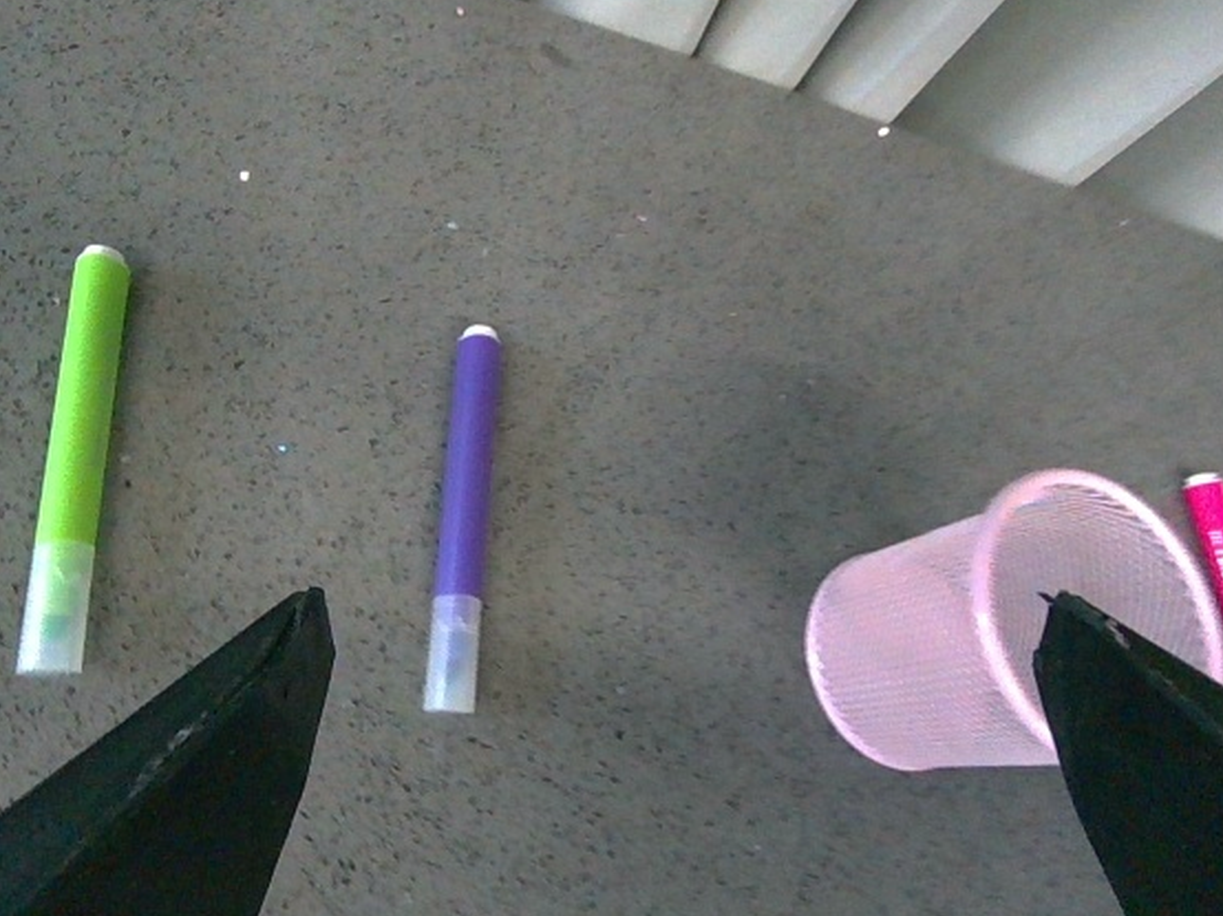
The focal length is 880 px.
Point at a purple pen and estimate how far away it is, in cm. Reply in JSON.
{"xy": [458, 586], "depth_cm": 27.6}
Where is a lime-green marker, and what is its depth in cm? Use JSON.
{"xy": [60, 572], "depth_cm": 24.1}
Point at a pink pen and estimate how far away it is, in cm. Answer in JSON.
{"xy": [1208, 497], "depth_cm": 42.3}
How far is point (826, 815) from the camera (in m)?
0.30
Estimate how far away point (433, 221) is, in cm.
33.9
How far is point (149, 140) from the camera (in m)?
0.31
